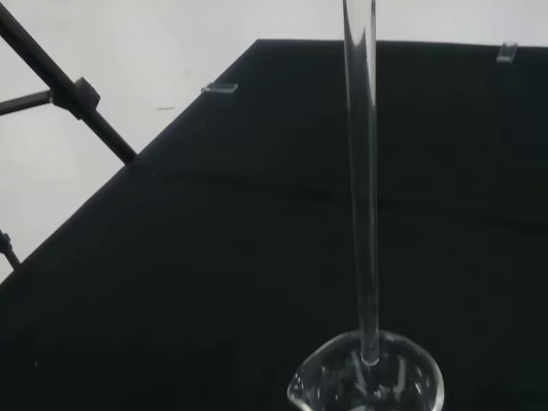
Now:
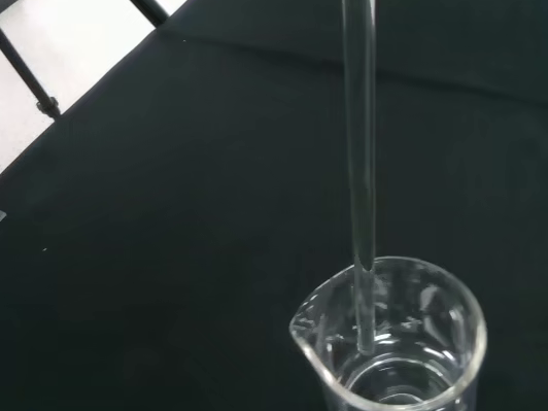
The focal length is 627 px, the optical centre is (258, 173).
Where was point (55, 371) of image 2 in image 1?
out of view
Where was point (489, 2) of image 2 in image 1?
[411, 138]
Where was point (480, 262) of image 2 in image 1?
[429, 347]
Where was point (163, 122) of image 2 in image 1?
[140, 244]
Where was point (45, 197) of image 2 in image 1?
[33, 317]
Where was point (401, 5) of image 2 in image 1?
[339, 141]
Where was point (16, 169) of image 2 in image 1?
[3, 293]
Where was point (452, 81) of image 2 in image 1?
[389, 202]
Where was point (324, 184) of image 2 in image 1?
[291, 291]
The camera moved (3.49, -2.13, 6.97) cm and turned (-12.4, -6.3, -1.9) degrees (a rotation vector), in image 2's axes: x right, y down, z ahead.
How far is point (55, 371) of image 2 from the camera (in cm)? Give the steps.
Same point in image 1: out of view, so can't triangulate
Estimated depth ≈ 37.4 cm
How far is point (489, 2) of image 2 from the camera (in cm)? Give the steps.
Same point in image 1: (411, 138)
Lens distortion: small
Corrected for the turn = (411, 138) rotated by (12.4, 6.3, 1.9) degrees = (497, 1)
Parallax in x = 497 - 489 = 8 px, too small to triangulate
Estimated depth ≈ 53.4 cm
